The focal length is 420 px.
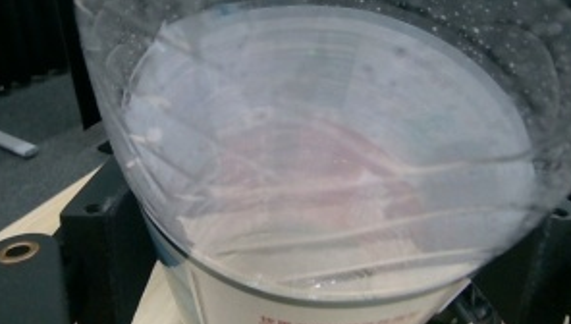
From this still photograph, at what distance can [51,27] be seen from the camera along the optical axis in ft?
7.782

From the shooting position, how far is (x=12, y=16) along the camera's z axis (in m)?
2.130

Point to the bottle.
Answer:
[319, 184]

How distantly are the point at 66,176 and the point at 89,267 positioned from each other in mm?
1783

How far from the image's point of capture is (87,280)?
0.073 m

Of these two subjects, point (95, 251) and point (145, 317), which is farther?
point (145, 317)

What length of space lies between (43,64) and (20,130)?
0.710 meters

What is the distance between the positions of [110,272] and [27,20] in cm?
273.9

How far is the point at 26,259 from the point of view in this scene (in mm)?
63

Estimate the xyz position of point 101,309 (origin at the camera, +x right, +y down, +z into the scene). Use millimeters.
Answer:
(-33, 26, 74)

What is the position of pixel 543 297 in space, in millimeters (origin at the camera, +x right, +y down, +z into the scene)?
(46, 24, 78)

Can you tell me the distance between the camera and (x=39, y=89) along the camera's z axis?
2299 millimetres

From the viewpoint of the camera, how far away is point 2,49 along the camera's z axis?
2.173 m

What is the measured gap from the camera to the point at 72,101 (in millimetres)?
2205

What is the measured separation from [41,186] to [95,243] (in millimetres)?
1771

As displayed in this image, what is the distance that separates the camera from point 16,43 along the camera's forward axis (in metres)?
2.204
